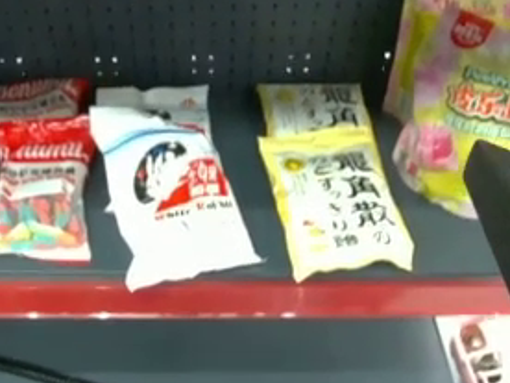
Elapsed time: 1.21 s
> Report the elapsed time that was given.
The elapsed time is 1.21 s.
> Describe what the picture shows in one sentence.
Several colourful bags of packaged sweets or snacks sit on a dark store shelf with a red front edge, in front of a perforated back panel.
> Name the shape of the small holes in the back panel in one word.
Round
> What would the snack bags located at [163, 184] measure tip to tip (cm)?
roughly 17.0 centimetres
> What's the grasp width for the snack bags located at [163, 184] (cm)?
roughly 11.6 centimetres
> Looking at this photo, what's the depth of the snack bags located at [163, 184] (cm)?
roughly 60.3 centimetres
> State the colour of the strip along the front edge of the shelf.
The strip along the front edge of the shelf is red.
